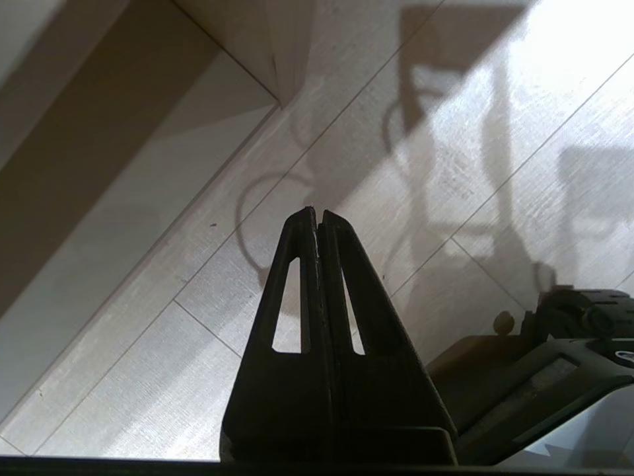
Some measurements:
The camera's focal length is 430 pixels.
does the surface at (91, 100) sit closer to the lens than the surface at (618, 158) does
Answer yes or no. yes
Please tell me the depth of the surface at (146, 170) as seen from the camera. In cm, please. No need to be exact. approx. 42 centimetres
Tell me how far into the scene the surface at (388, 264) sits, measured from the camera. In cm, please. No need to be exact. approx. 53 centimetres
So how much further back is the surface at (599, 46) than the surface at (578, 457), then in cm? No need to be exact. approx. 19 centimetres
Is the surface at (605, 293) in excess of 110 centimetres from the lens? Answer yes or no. no
